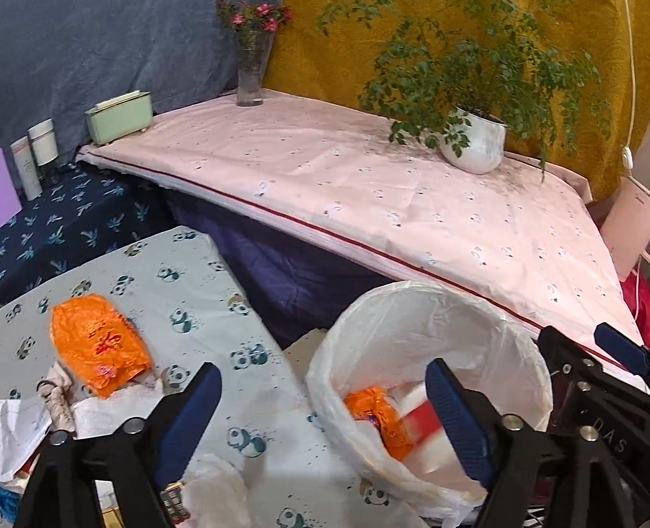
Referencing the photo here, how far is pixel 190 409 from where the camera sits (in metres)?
0.08

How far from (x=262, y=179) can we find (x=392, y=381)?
372mm

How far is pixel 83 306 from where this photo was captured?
0.24m

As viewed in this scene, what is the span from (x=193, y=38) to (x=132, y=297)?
0.96 metres

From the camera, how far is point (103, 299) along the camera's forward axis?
0.27 m

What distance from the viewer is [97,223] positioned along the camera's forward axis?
1.747 ft

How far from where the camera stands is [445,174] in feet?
1.88

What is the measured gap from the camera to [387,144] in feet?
2.17

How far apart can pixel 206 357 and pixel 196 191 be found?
0.982 feet

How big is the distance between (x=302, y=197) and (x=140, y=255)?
0.785ft

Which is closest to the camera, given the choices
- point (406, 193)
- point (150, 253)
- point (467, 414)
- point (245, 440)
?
point (467, 414)

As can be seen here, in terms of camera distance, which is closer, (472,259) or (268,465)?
(268,465)

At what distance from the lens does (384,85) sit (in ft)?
1.81

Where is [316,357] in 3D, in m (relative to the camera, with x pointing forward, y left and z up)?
(0.247, 0.007, -0.080)

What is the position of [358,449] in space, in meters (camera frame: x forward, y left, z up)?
(0.193, -0.025, -0.139)

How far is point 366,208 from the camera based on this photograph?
40.2 centimetres

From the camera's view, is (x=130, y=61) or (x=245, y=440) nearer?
(x=245, y=440)

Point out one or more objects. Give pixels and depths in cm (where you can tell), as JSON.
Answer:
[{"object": "white-lined round trash bin", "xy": [423, 299], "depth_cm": 34.5}, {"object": "panda-print tablecloth", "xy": [204, 295], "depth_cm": 31.5}, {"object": "smaller orange plastic bag", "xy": [97, 344], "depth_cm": 21.2}, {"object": "big crumpled orange plastic bag", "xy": [377, 415]}]
